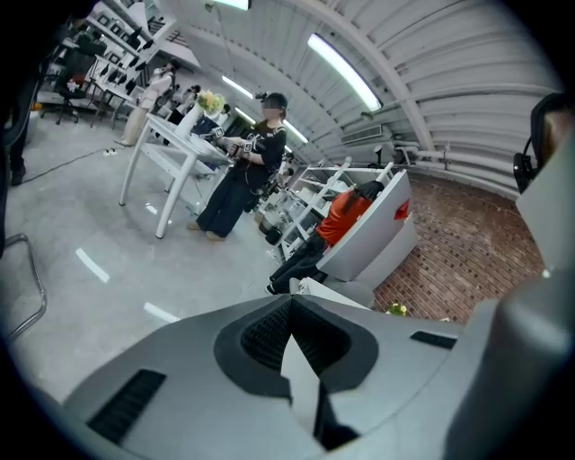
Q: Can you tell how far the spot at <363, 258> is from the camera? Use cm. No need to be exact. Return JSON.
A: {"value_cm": 97}
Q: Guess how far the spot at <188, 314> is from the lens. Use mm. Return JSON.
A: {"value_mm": 641}
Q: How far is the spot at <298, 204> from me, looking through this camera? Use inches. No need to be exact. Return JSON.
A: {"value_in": 108}
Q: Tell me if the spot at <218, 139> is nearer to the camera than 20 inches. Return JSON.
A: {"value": false}
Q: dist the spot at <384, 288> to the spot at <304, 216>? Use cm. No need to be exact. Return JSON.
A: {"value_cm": 165}
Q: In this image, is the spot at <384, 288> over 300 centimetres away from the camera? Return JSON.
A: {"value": false}
